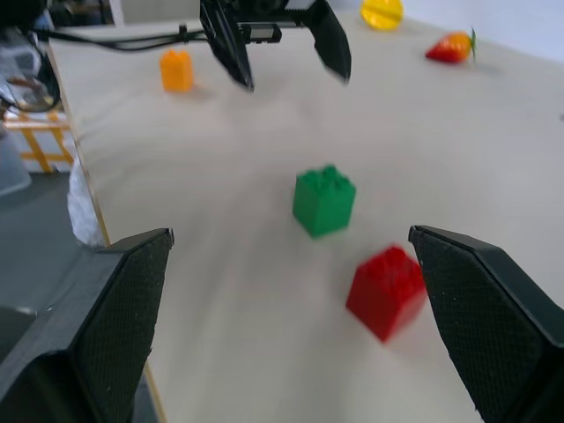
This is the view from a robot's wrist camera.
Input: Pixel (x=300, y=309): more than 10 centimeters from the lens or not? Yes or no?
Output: Yes
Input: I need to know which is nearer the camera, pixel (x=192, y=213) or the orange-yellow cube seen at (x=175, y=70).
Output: Pixel (x=192, y=213)
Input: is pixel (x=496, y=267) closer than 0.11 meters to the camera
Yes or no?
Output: Yes
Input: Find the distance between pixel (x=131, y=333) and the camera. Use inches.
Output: 2.9 inches
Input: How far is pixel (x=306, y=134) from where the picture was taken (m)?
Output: 0.365 meters
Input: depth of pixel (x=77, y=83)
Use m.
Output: 0.443 meters
